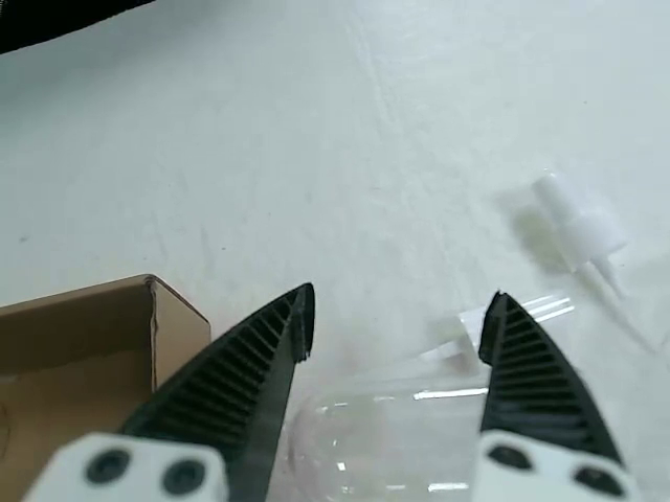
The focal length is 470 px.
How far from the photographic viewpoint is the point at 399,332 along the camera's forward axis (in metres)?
0.206

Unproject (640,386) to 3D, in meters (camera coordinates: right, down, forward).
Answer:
(0.112, 0.051, 0.179)

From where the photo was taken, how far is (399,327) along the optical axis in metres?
0.207

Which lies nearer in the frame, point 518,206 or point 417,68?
point 518,206

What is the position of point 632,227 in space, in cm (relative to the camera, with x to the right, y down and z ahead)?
(13.0, -1.1, 21.4)

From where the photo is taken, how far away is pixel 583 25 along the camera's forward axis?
0.286m

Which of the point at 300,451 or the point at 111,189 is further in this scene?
the point at 111,189

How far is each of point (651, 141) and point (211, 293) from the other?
0.230m

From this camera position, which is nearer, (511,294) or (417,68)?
(511,294)

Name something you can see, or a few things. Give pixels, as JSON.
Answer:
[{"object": "clear bottle", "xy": [394, 435]}]

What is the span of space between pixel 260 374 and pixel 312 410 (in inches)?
3.93

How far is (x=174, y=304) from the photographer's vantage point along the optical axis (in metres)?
0.181

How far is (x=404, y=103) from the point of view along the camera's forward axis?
27.6 centimetres

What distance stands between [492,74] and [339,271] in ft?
0.499

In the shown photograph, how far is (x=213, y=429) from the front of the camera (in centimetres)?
8.7

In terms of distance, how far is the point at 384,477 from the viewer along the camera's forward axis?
0.178m

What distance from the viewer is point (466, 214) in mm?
231
